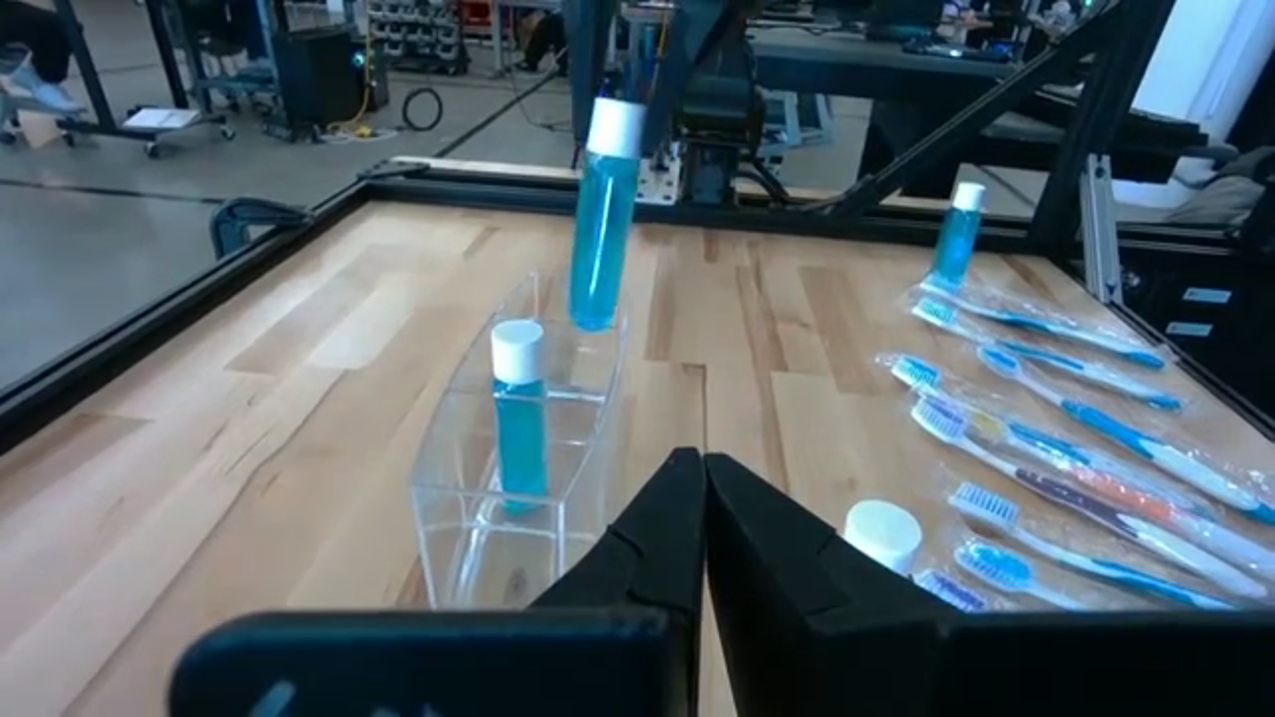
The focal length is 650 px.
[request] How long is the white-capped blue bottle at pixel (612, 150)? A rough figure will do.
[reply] 91 mm
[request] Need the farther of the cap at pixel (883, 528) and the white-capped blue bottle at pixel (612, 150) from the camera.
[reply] The white-capped blue bottle
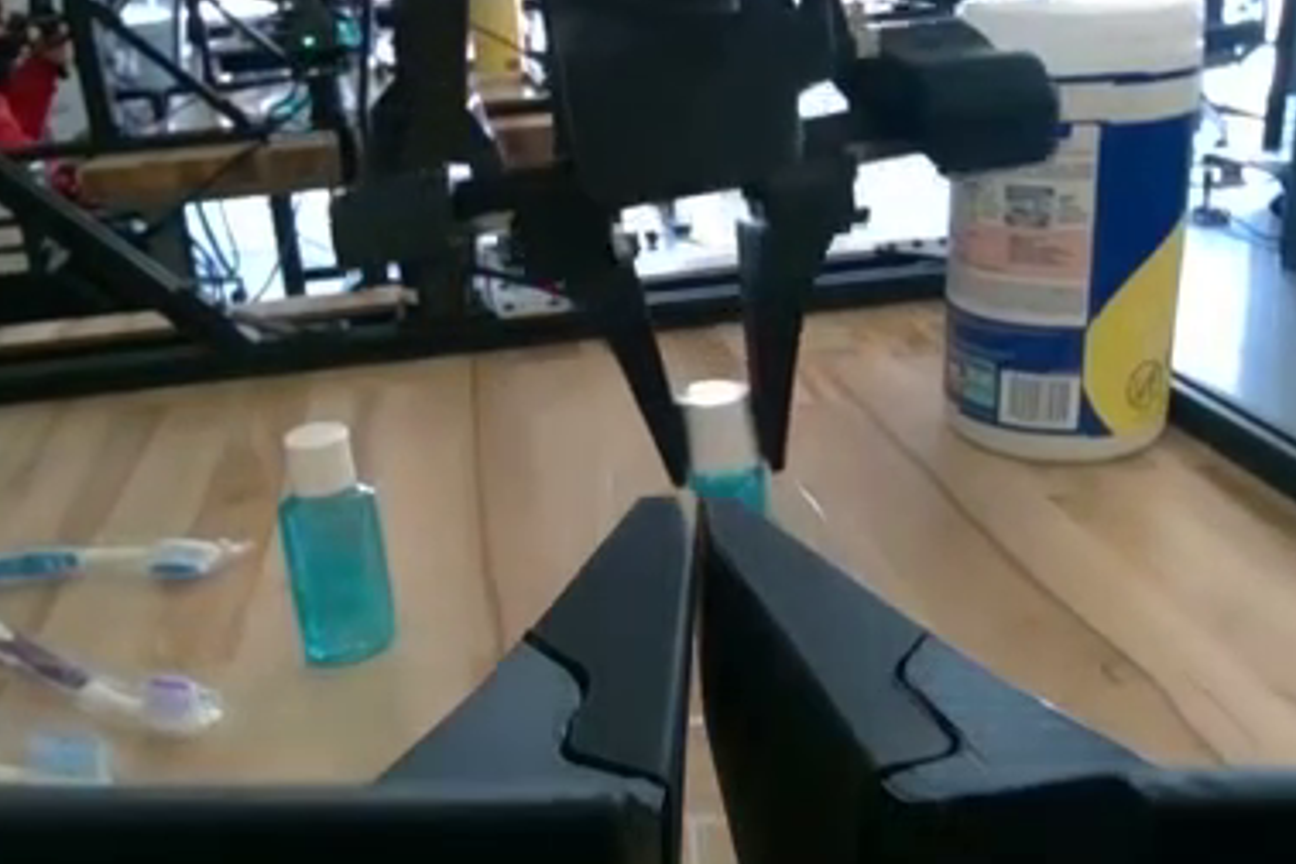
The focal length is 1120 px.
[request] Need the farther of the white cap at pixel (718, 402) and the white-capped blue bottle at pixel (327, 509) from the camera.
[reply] The white-capped blue bottle
